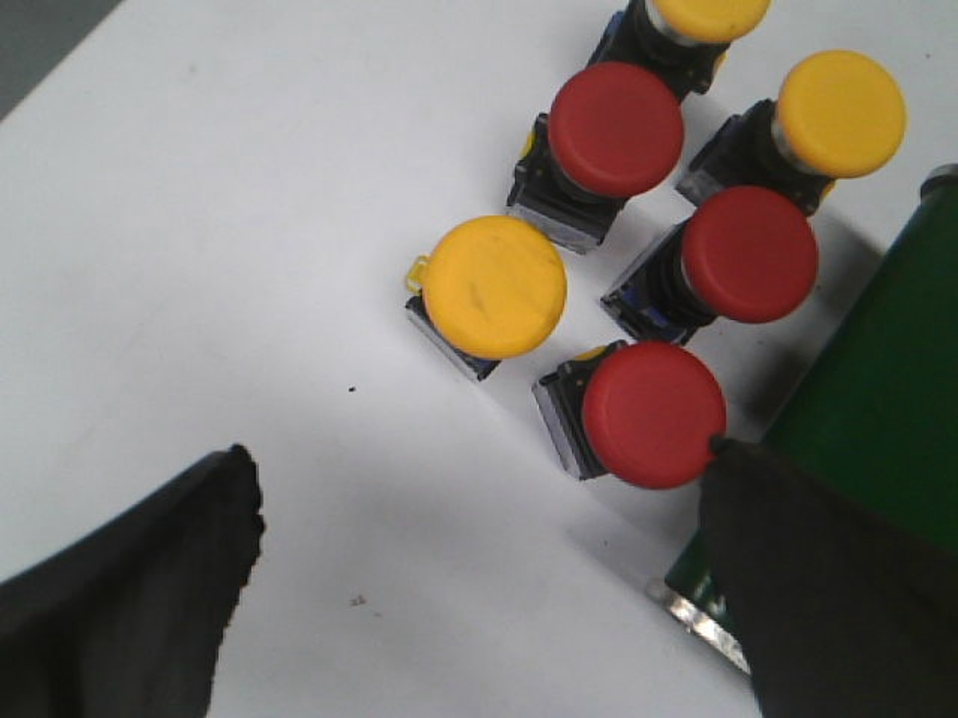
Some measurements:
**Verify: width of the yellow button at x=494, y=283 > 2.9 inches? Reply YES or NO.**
NO.

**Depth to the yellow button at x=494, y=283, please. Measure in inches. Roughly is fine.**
8

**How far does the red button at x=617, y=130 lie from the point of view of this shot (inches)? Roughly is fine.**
8

